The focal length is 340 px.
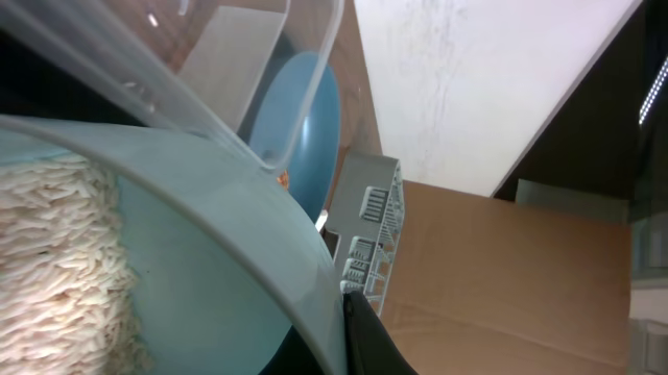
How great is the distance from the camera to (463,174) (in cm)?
102.4

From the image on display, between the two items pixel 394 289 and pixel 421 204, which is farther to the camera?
pixel 421 204

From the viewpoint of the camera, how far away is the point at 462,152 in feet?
2.92

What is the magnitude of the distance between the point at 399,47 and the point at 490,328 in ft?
2.79

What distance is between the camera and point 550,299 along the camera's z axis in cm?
99.6

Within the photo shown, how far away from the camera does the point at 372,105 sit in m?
0.77

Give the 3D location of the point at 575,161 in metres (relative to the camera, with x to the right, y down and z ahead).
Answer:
(0.692, -0.076, 0.973)

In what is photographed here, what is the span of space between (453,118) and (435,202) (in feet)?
1.54

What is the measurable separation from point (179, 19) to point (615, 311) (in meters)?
1.26

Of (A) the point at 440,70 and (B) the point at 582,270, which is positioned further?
(B) the point at 582,270

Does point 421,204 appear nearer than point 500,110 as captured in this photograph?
No

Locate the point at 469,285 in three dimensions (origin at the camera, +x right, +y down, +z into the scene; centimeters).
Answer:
(40.9, 30.3, 104.4)

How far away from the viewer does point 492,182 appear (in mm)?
1033

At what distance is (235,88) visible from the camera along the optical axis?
0.20 m

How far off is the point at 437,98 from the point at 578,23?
0.895 ft

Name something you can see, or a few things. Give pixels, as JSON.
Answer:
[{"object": "bowl", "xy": [209, 281]}]

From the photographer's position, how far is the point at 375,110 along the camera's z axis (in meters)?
0.81

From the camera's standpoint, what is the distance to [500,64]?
0.55 metres
